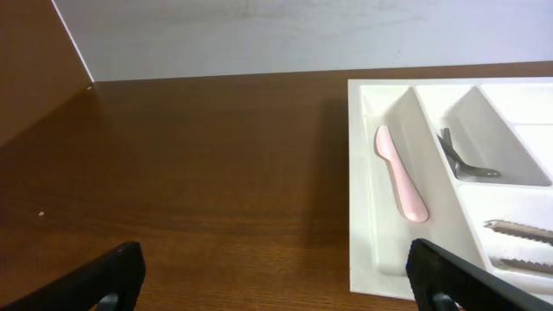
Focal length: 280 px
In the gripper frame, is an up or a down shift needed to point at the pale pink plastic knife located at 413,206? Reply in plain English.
To aim directly at the pale pink plastic knife located at 413,206, the end effector must shift, in its own frame, down.

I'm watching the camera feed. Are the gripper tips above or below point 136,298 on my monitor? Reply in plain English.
The gripper tips appear above point 136,298 in the image.

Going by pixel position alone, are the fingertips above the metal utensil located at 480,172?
No.

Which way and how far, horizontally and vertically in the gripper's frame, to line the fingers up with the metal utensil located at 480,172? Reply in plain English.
The in-plane displacement from the gripper axis to the metal utensil located at 480,172 amounts to 9.1 inches right and 3.3 inches down.

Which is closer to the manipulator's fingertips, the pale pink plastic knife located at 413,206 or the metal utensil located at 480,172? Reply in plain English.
Comparing the pale pink plastic knife with the metal utensil located at 480,172, the fingertips are nearer to the pale pink plastic knife.

